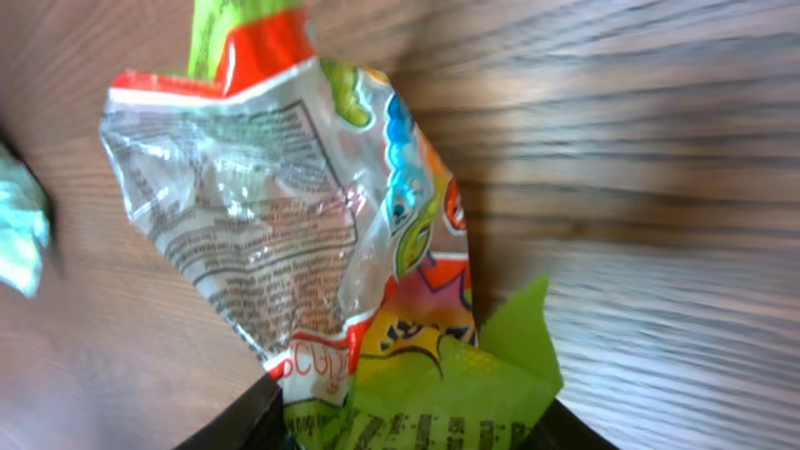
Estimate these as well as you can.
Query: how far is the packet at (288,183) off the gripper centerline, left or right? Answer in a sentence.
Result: To be in line with the packet at (288,183), the fingertips should slide 0.8 inches left.
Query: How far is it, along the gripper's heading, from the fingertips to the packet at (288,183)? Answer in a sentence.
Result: The fingertips would draw level with the packet at (288,183) after a forward move of 0.2 inches.
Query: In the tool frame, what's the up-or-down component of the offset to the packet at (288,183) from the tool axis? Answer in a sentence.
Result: According to the wrist camera, the packet at (288,183) sits relative to the claw's center line at 1.8 inches up.
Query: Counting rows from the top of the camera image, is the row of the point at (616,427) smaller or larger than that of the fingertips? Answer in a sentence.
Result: The row number is larger for the point at (616,427).
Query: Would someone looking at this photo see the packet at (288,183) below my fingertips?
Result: No.
